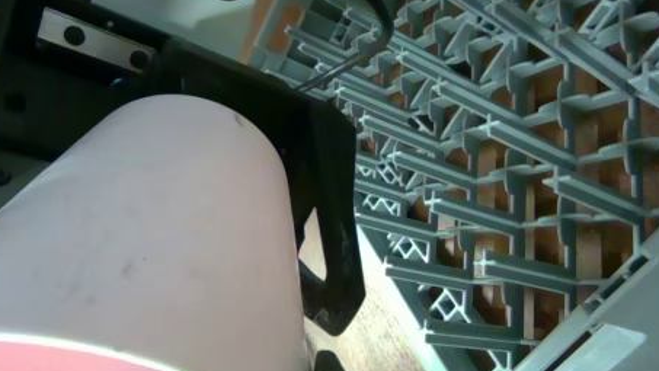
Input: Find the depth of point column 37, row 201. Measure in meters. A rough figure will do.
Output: about 0.08 meters
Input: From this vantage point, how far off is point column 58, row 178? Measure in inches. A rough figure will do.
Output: about 3 inches
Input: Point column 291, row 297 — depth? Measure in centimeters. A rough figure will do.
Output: about 9 centimeters
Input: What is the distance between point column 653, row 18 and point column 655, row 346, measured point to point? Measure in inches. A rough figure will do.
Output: about 7 inches
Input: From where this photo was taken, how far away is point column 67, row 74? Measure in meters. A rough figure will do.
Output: about 0.15 meters
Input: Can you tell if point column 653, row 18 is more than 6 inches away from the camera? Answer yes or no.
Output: yes
